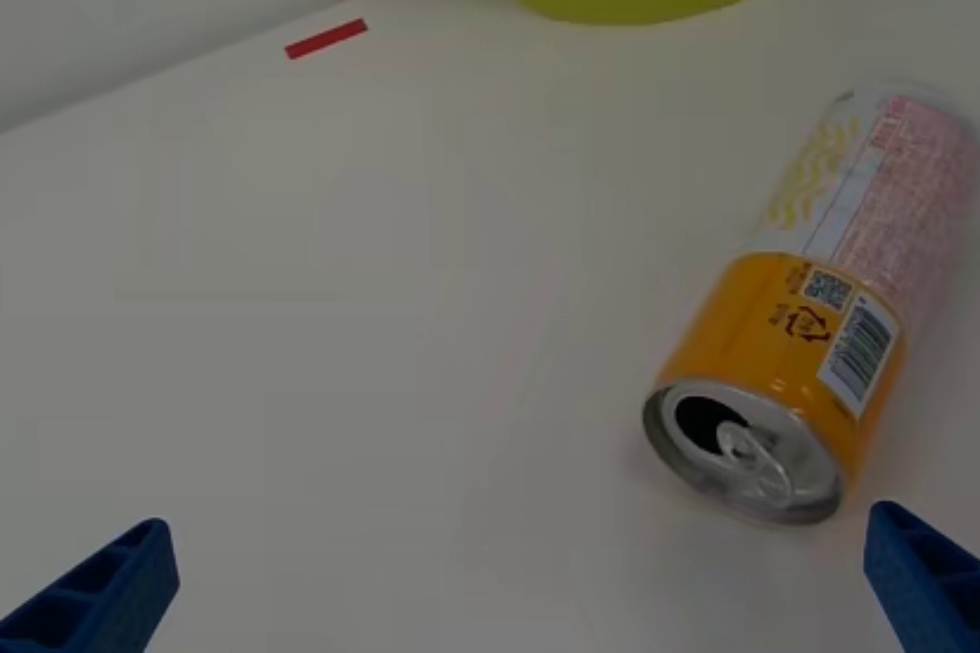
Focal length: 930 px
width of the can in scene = 0.046 m
